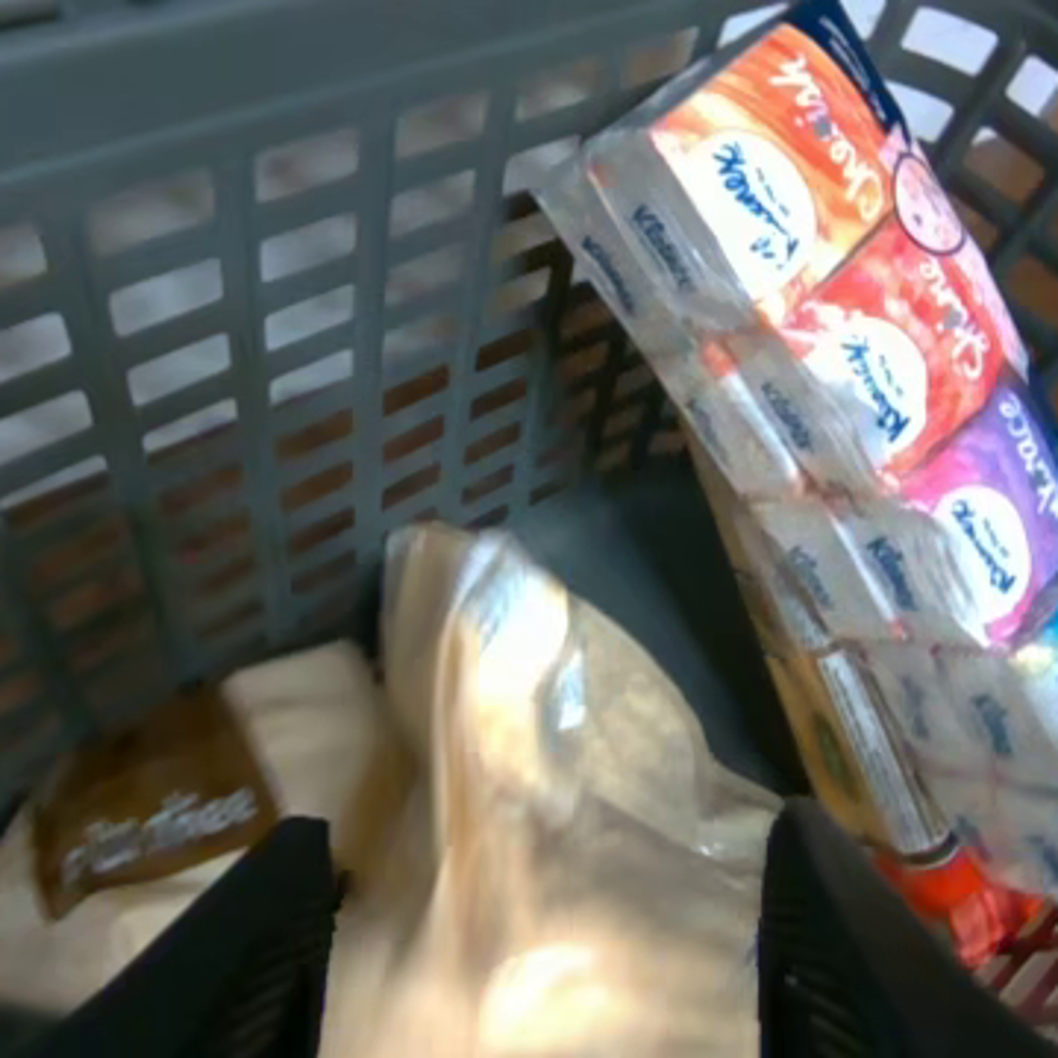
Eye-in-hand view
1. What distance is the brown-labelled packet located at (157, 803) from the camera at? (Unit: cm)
Approximately 28.1cm.
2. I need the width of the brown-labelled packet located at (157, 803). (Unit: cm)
Best guess: 6.6cm.
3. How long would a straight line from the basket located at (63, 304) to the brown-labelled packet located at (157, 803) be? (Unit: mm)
approx 155mm
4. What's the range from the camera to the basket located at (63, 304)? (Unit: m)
The depth is 0.190m.
